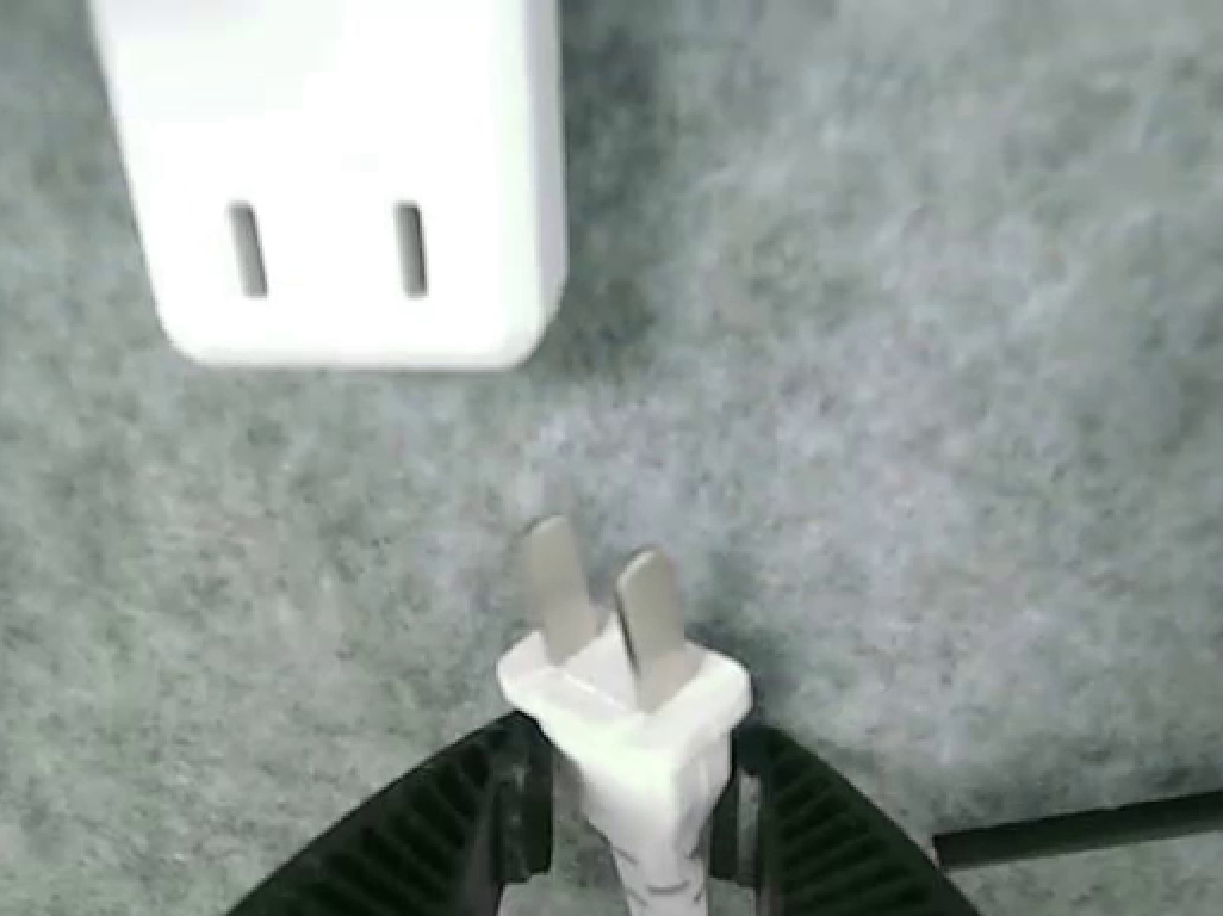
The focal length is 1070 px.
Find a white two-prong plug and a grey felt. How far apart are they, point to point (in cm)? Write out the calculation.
White two-prong plug: at (637, 704), depth: about 10.5 cm
Grey felt: at (959, 339), depth: about 9.6 cm
Offset across the image: about 4.4 cm
Depth offset = 10.5 - 9.6 = 0.9 cm
Straight-line distance = sqrt(offset across the image^2 + depth offset^2) = sqrt(4.4^2 + 0.9^2) = 4.5 cm
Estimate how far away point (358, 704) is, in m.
0.119
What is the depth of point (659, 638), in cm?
10.4
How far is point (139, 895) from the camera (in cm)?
13.5
